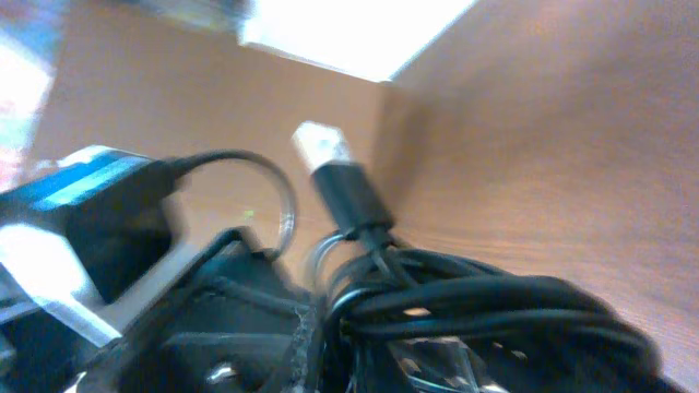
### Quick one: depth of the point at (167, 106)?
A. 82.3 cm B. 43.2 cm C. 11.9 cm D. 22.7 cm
A

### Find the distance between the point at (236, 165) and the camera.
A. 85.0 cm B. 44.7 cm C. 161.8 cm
A

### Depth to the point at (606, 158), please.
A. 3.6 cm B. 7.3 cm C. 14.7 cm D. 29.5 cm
D

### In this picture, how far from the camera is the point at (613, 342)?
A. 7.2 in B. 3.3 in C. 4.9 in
B

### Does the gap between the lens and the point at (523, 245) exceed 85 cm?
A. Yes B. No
B

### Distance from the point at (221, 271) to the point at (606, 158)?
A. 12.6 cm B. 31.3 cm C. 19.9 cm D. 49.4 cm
B

